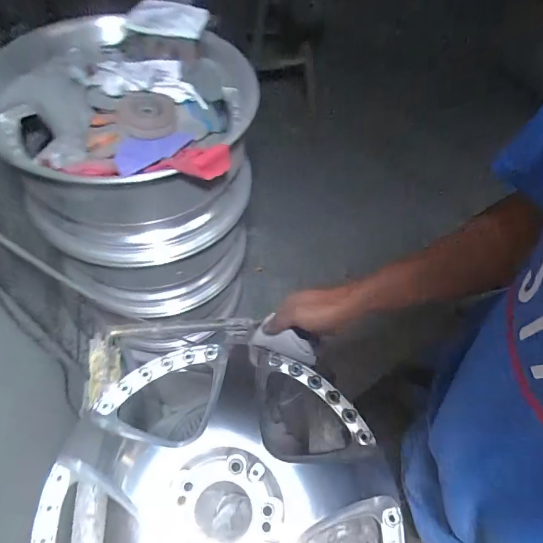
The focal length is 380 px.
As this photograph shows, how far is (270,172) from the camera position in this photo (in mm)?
1456

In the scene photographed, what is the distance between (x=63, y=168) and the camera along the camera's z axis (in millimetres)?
574

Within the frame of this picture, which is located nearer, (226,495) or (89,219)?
(226,495)

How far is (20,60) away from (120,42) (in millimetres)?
184

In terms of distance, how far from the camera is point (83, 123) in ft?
2.096

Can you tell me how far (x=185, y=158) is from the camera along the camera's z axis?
0.590 m

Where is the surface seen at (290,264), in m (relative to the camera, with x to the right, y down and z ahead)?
(0.083, -0.030, 1.706)

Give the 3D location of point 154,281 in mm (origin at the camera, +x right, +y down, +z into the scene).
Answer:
(-255, 23, 816)

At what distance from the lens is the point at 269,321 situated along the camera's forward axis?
1.677 ft

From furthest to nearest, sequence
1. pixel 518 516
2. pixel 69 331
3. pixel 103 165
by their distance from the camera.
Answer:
pixel 69 331, pixel 103 165, pixel 518 516

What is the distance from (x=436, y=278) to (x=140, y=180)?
1.410ft

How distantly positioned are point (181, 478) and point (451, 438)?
13.56 inches

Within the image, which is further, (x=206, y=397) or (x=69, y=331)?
(x=69, y=331)

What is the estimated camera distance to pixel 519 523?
277mm

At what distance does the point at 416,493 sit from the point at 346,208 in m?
1.295

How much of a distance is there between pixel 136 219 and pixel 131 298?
0.861 ft

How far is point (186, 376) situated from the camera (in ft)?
1.724

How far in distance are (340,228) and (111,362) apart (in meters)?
1.329

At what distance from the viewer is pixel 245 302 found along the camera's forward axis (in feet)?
4.271

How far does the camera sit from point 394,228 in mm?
1728

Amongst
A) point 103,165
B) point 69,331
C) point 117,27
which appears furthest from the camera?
point 69,331

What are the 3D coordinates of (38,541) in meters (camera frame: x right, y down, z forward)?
(-0.261, 0.302, 0.401)

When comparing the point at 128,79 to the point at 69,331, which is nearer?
the point at 128,79
